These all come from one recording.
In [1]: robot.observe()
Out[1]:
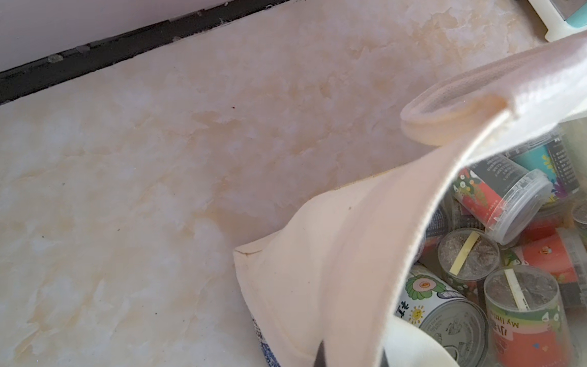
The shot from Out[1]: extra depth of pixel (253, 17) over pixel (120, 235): 0.059 m.
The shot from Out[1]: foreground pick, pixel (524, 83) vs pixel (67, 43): Pixel (524, 83).
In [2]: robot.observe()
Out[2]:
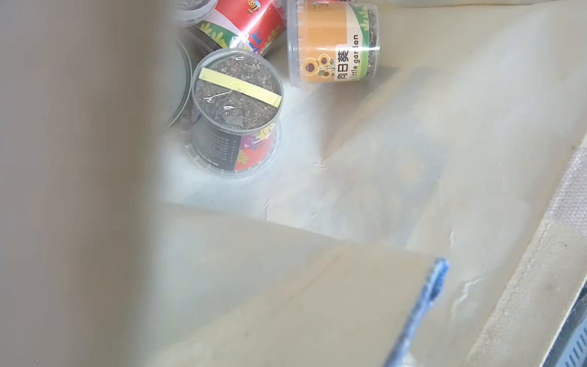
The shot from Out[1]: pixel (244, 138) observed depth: 0.371 m.
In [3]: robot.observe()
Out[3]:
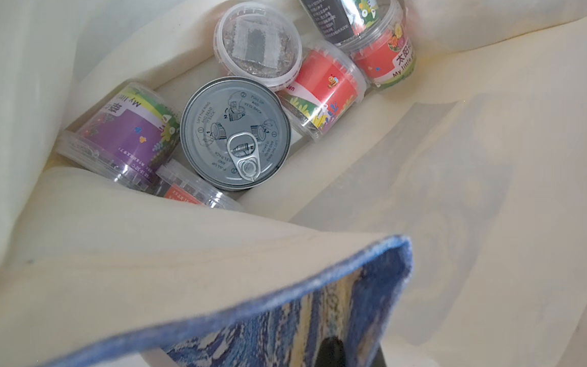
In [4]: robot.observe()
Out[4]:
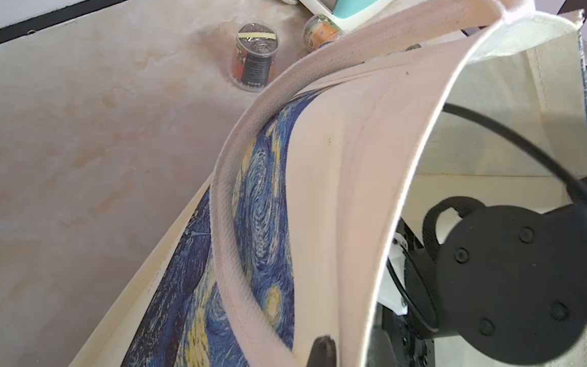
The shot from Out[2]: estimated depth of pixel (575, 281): 0.135 m.
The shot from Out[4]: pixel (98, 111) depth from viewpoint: 0.420 m.
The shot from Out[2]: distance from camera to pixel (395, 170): 0.230 m.
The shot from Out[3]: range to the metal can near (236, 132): 0.241 m.
